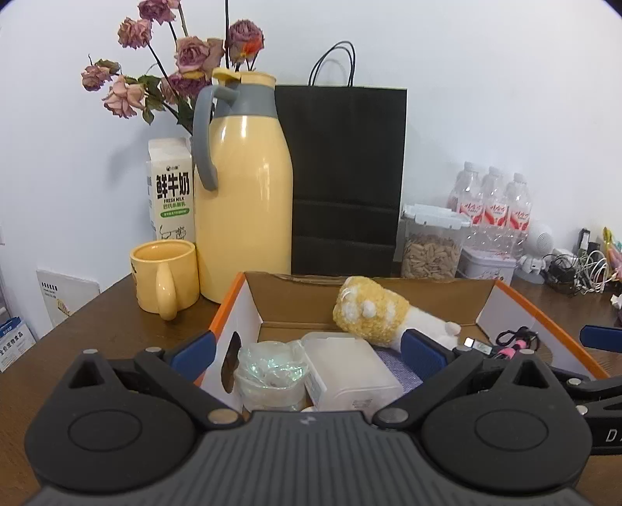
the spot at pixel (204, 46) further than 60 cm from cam no
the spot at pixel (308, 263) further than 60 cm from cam no
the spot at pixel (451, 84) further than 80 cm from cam no
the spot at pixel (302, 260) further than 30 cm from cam yes
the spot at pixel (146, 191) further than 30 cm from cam yes
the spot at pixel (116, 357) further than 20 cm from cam yes
